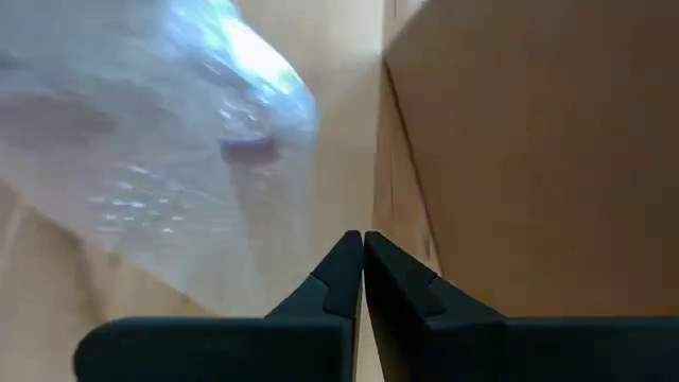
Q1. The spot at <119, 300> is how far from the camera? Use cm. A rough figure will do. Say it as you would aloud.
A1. Fifteen centimetres.

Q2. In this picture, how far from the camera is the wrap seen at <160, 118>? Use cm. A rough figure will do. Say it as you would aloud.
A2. Seventeen centimetres.

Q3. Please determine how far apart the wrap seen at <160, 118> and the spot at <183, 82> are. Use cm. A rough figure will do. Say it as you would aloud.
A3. Two centimetres.

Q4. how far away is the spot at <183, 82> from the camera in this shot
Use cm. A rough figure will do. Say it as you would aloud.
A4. Eighteen centimetres.

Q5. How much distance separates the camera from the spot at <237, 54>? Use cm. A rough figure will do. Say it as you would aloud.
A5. Nineteen centimetres.

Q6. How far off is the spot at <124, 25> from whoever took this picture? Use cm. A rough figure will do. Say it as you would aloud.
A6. Seventeen centimetres.

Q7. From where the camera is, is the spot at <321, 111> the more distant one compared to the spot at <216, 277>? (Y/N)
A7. Y.

